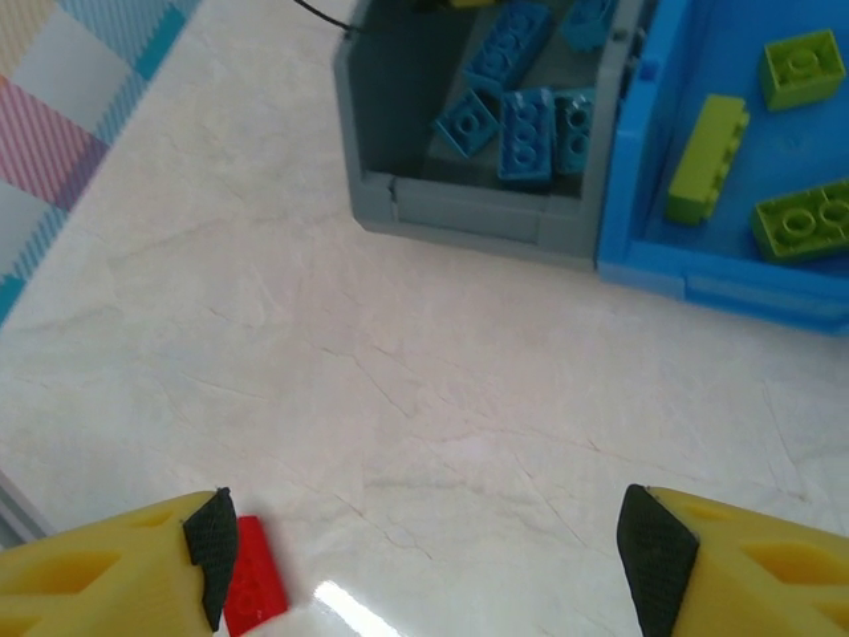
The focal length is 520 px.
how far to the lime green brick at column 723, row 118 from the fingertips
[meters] The fingertips are 0.286 meters from the lime green brick at column 723, row 118.
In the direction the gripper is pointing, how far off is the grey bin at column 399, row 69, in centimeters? 28.7 centimeters more.
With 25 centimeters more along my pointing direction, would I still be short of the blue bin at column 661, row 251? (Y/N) N
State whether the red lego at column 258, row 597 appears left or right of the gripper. Confirmed: left.
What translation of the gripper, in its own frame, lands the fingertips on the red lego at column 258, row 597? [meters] The hand-frame displacement from the fingertips to the red lego at column 258, row 597 is 0.098 meters to the left, 0.214 meters down and 0.136 meters forward.
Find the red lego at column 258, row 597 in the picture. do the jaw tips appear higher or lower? The jaw tips are higher in the picture.
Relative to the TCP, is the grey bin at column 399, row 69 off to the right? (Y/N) N
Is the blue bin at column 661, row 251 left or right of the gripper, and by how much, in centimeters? Should be 11.4 centimeters to the right.
